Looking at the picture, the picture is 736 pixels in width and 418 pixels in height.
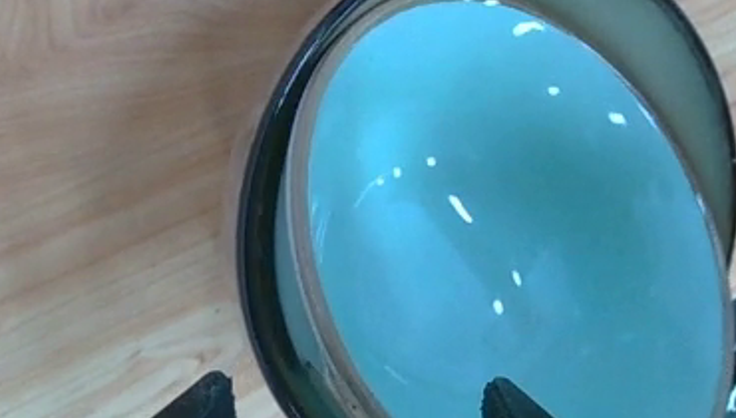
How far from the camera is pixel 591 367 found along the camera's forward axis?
201 millimetres

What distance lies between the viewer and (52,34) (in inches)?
8.16

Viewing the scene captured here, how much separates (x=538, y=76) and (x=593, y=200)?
32 millimetres

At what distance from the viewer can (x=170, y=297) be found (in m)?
0.228

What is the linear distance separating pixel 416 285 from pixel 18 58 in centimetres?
10.9

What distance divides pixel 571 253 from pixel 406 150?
0.047m

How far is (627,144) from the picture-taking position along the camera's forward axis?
198mm

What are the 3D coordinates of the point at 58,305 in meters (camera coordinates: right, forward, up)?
(-0.079, 0.216, -0.025)

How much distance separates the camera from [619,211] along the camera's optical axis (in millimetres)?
201

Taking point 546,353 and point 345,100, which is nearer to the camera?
point 345,100

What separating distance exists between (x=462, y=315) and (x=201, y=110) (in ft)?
0.279

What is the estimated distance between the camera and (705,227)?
0.639ft

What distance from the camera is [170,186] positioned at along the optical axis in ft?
0.734

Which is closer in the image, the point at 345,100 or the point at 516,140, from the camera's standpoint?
the point at 345,100

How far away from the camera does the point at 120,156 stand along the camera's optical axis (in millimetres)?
218

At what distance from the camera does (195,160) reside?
0.226 m

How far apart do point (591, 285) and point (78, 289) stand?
128mm

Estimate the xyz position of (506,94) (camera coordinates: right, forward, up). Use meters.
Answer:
(0.032, 0.200, 0.026)

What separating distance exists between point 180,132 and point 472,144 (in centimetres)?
7.5

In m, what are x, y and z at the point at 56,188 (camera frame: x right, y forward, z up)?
(-0.077, 0.212, 0.005)
